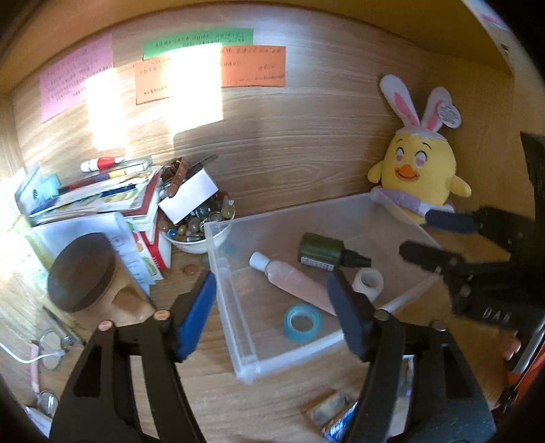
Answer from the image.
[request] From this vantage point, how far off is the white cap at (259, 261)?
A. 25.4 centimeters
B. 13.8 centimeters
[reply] A. 25.4 centimeters
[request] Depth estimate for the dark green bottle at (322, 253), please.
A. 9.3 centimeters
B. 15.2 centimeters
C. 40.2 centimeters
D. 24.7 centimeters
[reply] D. 24.7 centimeters
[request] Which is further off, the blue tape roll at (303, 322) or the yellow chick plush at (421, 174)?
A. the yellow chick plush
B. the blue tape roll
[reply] A. the yellow chick plush
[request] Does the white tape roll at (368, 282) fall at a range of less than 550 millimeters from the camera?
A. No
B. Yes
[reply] B. Yes
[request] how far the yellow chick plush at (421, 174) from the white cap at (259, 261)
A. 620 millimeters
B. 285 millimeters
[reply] B. 285 millimeters
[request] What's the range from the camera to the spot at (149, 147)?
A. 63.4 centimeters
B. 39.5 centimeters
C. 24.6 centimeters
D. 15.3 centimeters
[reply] C. 24.6 centimeters
